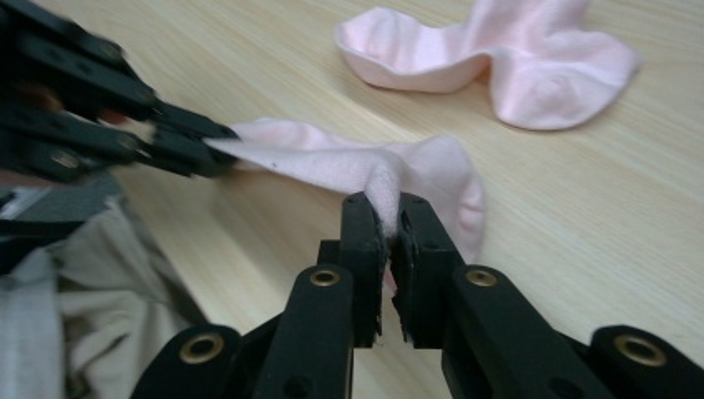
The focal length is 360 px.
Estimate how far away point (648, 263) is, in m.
0.15
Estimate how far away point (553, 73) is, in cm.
18.5
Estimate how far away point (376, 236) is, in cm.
8.2
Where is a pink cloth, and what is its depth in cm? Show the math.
Position in the image: (563, 68)
Edge pixels: (349, 64), (638, 64)
Span in the image = 638 - 349 = 289 px
True span ≈ 15.5 cm
Depth = focal length · true span / span in the image = 360 · 15.5 / 289 = 19.3 cm
